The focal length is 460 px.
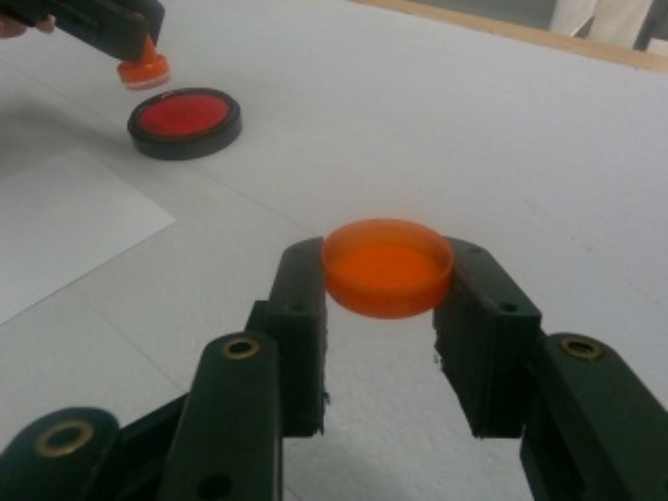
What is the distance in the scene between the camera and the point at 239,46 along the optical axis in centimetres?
39.0

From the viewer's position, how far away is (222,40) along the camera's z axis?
40.1cm

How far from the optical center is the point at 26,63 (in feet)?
1.22

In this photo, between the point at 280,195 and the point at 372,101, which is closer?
the point at 280,195

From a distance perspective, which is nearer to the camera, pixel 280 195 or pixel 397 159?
pixel 280 195

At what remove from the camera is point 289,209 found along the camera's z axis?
23.4cm

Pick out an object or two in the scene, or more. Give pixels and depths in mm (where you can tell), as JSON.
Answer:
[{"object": "shallow round orange lid", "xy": [387, 268]}, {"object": "stamp", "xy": [145, 69], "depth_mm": 234}]

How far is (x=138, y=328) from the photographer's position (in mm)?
183

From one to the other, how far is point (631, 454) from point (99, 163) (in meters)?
0.29

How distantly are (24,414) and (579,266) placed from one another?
0.23 m

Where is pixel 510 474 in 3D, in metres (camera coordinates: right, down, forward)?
(0.055, 0.069, 0.139)

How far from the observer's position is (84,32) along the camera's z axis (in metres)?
0.22

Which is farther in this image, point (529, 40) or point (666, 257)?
point (529, 40)

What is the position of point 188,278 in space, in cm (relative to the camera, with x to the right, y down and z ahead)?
(-6.4, 1.2, 20.1)

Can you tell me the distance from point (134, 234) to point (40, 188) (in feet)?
0.25

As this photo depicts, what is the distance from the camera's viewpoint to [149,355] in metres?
0.17

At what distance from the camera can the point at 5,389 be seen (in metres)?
0.17

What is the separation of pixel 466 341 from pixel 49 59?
16.99 inches
